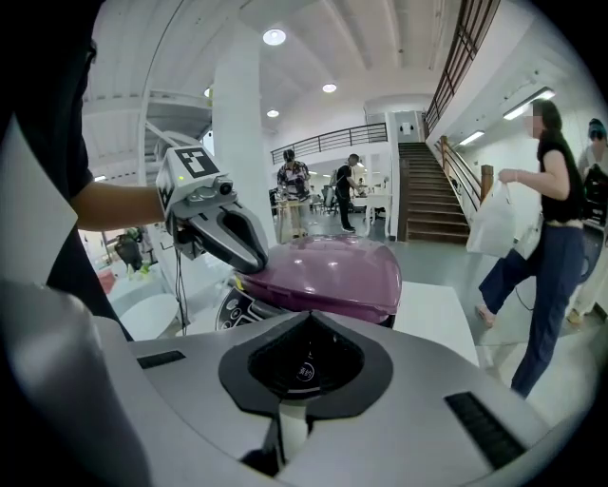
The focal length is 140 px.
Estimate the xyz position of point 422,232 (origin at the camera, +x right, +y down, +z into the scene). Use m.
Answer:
(1.880, -0.164, 2.076)

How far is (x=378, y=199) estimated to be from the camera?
232.7cm

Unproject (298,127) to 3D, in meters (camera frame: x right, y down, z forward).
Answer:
(-0.630, -5.714, 6.039)

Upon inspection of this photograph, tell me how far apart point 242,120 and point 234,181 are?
0.394 metres

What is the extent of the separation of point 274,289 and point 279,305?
0.86 inches

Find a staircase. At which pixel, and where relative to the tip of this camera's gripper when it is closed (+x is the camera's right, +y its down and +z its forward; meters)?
(423, 195), offset (2.386, -1.049, 2.410)

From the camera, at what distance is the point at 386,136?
15.319 feet

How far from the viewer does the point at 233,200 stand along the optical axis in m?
0.203

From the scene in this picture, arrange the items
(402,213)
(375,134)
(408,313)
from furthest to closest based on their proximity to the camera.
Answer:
(375,134) > (402,213) > (408,313)

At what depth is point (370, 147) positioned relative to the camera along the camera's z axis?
5014 millimetres

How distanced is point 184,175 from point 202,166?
1.38 inches

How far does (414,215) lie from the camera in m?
2.361

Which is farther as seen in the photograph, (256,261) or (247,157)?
(247,157)

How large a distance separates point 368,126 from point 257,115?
6508 millimetres

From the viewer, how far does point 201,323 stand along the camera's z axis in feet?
1.241

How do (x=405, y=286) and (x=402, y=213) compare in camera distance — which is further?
(x=402, y=213)

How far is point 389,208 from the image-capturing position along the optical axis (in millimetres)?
2281

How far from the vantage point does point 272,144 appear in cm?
679.7

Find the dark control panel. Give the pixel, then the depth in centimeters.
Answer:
[237, 309], 16.4 centimeters
